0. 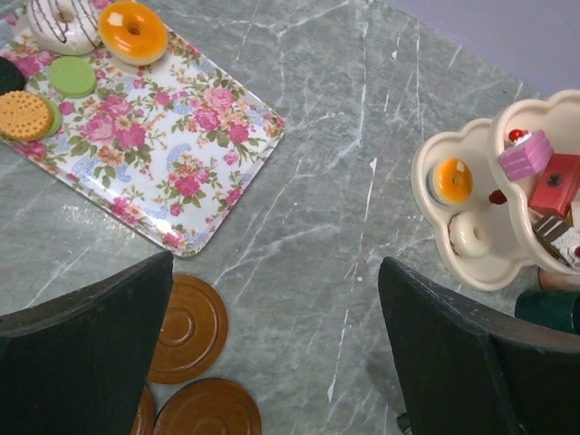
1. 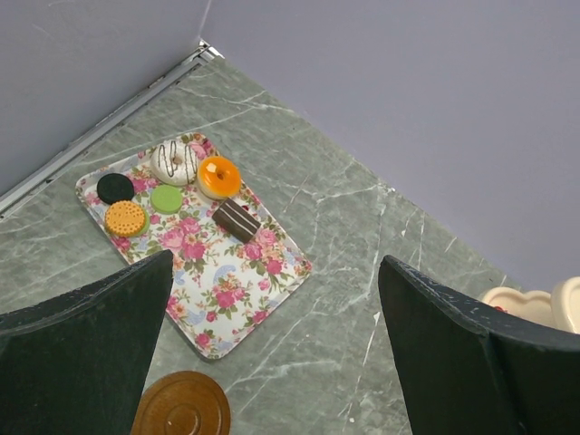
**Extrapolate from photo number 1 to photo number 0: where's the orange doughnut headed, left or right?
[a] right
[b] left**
a

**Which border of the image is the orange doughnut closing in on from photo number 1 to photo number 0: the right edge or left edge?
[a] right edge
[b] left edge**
a

